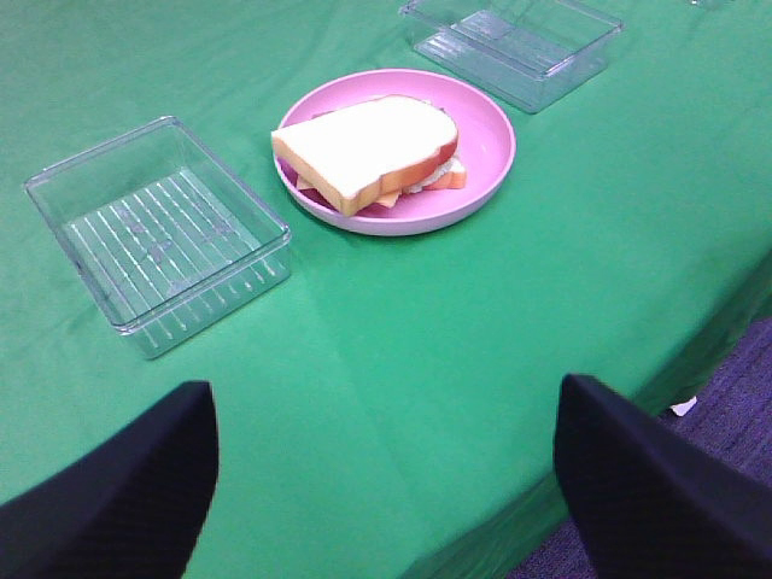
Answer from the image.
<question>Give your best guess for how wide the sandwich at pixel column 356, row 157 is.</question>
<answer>About 5.4 inches.</answer>
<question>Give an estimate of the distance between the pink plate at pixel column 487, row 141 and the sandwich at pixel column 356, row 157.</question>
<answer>About 5.3 inches.</answer>
